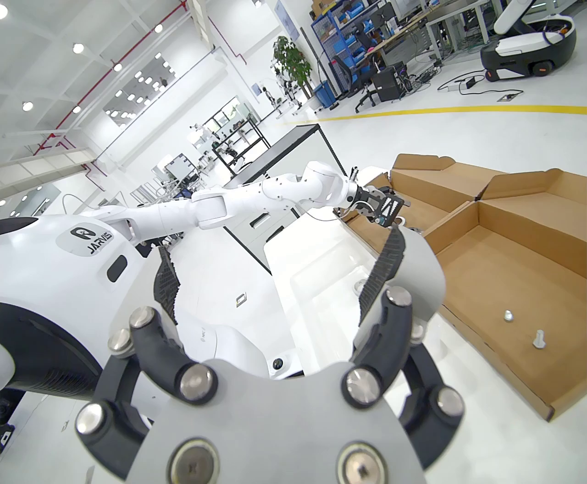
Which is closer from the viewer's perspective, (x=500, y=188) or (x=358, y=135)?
(x=500, y=188)

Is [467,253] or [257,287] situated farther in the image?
[257,287]

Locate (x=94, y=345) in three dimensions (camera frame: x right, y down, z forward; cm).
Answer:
(-27.2, 16.1, 31.2)

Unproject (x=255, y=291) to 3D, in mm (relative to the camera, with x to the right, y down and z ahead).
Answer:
(-253, 513, 2008)

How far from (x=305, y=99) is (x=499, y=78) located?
3.963 m

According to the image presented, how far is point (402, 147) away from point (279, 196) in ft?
7.558

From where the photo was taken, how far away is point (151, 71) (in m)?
5.139

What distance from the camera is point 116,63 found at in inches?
179.15

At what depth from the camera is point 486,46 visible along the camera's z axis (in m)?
1.885

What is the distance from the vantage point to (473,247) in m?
0.443

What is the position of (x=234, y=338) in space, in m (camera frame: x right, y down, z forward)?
(-0.117, 0.252, 0.536)

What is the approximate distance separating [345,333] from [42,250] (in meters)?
0.551

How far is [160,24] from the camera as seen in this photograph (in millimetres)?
4392

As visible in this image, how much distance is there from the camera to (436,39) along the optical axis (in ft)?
10.369

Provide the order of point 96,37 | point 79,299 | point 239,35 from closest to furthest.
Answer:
point 79,299 → point 96,37 → point 239,35

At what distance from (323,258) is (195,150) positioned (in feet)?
19.997

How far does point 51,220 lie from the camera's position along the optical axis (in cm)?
35.1

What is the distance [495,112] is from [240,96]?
17.510 feet

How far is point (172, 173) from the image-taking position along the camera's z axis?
544.4 centimetres

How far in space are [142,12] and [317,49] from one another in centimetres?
339.8

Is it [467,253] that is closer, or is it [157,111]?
[467,253]

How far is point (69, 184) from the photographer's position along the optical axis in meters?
5.354

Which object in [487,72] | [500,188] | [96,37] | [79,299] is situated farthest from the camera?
[96,37]
